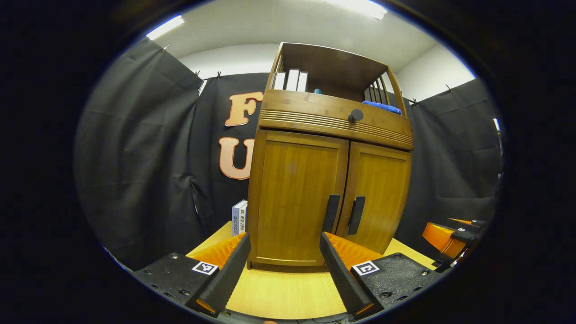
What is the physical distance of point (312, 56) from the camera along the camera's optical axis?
0.552m

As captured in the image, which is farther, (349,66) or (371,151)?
(349,66)

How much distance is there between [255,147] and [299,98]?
0.218 metres

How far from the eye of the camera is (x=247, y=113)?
970 millimetres

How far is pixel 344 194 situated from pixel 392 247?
0.669 m

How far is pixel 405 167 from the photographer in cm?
40.0

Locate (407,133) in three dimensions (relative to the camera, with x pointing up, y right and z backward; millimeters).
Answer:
(130, 449, -388)

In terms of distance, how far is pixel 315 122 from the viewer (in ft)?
1.309

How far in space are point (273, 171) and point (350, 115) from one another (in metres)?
0.301

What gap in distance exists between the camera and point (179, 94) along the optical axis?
28.60 inches

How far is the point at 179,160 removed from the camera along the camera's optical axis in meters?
0.837

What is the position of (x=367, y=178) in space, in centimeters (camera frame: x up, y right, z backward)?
(-5.0, 25.4, -40.2)

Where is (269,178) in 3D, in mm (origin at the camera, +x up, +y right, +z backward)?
(-43, -48, -402)

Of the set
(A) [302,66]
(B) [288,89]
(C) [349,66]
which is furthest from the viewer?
(A) [302,66]

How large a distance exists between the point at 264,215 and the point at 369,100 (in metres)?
0.956

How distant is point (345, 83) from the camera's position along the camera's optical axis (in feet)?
2.481

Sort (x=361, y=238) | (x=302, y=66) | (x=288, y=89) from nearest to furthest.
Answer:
(x=361, y=238)
(x=288, y=89)
(x=302, y=66)

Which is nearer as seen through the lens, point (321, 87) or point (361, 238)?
point (361, 238)

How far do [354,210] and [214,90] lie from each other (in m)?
1.342

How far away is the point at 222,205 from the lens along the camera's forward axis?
0.995 meters

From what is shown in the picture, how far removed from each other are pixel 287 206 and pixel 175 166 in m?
0.889

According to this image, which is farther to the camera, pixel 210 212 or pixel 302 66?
pixel 210 212

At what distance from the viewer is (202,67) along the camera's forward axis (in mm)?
933
